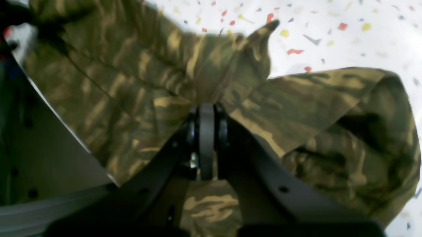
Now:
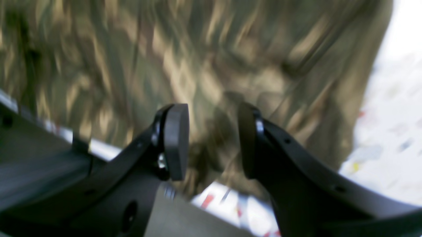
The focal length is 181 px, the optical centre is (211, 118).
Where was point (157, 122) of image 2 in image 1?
on the gripper
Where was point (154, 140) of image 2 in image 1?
on the gripper
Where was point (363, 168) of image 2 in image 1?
out of view
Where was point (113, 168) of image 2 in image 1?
on the gripper
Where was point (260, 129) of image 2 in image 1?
on the gripper
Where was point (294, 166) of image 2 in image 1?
on the gripper
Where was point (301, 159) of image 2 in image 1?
on the gripper
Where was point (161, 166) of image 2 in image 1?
on the gripper
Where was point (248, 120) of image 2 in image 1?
on the gripper
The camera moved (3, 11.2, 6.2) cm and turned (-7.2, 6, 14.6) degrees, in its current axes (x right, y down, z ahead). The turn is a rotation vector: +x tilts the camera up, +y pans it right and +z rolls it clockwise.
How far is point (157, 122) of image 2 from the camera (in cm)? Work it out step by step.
Same point in image 1: it moves with the camera, so can't triangulate
Depth by eye ≈ 8.6 cm
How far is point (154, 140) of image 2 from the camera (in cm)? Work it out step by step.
Same point in image 1: it moves with the camera, so can't triangulate
Depth by eye ≈ 8.3 cm
